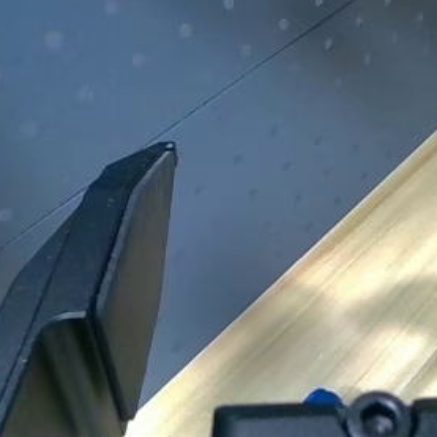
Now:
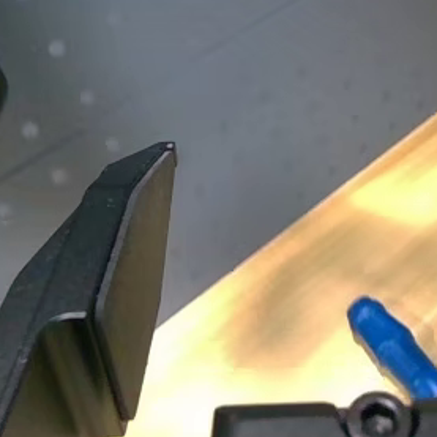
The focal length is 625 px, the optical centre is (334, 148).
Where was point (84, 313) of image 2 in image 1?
on the gripper
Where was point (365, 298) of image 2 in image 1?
[319, 390]
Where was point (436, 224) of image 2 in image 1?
[388, 299]
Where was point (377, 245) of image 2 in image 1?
[330, 326]
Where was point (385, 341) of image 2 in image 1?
hidden
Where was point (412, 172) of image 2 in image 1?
[361, 245]
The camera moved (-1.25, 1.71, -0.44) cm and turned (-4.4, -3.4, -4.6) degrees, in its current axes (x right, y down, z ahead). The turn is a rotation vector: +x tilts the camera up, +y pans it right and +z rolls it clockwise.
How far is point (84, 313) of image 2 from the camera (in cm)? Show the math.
In image 1: it moves with the camera, so can't triangulate
Estimated depth: about 7.9 cm
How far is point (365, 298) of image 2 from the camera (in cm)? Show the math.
In image 1: (319, 390)
Lens distortion: small
Corrected for the turn = (319, 390) rotated by (4.4, 3.4, 4.6) degrees = (339, 336)
Parallax in y = 336 - 298 = 38 px
Pixels from centre = 336 - 148 = 188 px
Depth = (focal length * move down - pixels from centre * move ahead) / parallax = (625 * 1.71 - 188 * (-0.44)) / 38 = (1068.75 - (-82.72)) / 38 = 1151.47 / 38 = 30.3 cm
